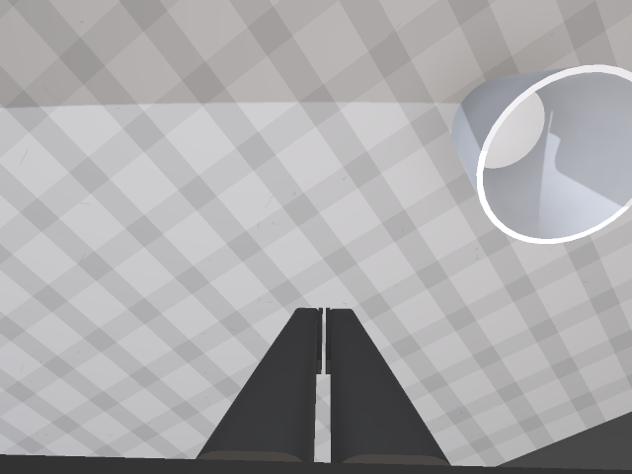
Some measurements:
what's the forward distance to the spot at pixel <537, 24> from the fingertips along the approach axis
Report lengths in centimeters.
18.8 cm

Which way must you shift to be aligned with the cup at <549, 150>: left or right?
right

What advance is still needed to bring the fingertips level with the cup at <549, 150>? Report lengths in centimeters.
17.1 cm

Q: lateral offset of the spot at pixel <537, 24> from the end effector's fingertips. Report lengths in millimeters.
right: 125 mm

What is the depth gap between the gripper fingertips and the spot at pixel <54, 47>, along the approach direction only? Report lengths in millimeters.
177 mm

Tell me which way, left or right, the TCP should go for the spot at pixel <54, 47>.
left

